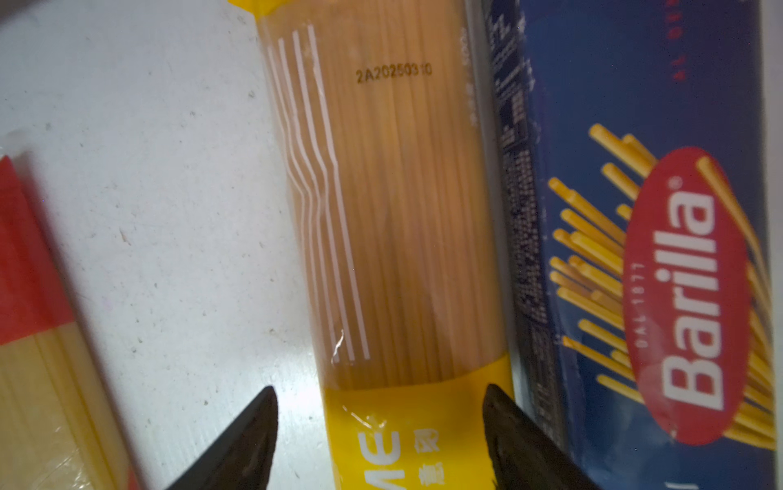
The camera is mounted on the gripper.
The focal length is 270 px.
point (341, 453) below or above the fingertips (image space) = below
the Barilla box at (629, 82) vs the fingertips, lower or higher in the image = higher
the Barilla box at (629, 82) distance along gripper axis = 3 centimeters
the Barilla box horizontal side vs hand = right
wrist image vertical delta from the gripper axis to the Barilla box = 9 centimeters up
